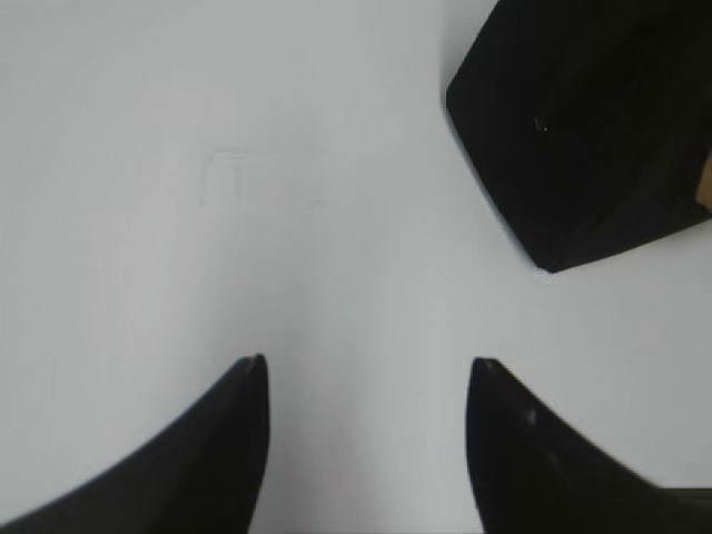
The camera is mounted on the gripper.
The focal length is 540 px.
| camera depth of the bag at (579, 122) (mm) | 256 |
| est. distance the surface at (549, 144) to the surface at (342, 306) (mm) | 150 |
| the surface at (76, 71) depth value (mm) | 392 |
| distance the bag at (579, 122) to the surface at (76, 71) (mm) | 340 |
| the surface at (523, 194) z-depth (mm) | 320 |
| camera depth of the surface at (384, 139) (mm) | 372 |
